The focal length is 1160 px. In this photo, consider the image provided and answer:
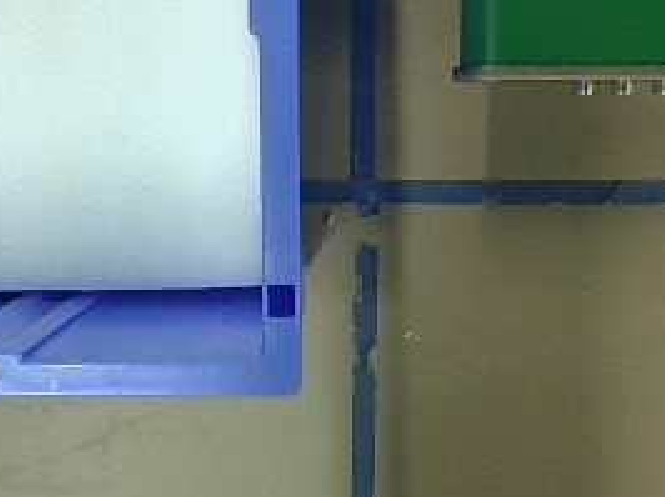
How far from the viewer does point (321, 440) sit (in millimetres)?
495

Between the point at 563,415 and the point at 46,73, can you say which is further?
the point at 563,415

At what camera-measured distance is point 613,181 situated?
19.11 inches

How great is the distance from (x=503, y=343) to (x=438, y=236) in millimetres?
54

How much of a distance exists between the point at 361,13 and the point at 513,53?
8.9 cm

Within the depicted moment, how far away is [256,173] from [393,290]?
0.082m

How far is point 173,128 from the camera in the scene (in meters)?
0.450

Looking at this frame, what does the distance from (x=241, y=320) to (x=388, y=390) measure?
0.335ft

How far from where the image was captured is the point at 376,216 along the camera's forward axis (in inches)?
19.14

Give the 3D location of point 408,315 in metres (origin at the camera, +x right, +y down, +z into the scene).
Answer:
(0.032, 0.029, 0.490)

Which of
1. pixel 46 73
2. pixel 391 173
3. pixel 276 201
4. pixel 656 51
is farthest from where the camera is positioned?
pixel 391 173

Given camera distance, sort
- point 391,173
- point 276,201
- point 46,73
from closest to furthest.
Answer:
point 276,201
point 46,73
point 391,173

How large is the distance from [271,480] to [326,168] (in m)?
0.137

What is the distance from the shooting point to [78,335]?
1.282ft

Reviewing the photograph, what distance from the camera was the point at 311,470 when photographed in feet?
1.627

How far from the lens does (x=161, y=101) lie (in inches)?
17.66

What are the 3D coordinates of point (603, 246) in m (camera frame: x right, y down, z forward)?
(0.113, -0.001, 0.488)

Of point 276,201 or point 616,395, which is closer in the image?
point 276,201

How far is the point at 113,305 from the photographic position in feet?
1.461

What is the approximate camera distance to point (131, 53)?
0.447m

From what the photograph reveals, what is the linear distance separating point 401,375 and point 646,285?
10.9 centimetres

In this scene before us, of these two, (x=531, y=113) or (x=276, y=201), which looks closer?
(x=276, y=201)

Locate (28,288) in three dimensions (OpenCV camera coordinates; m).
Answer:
(-0.120, 0.016, 0.453)
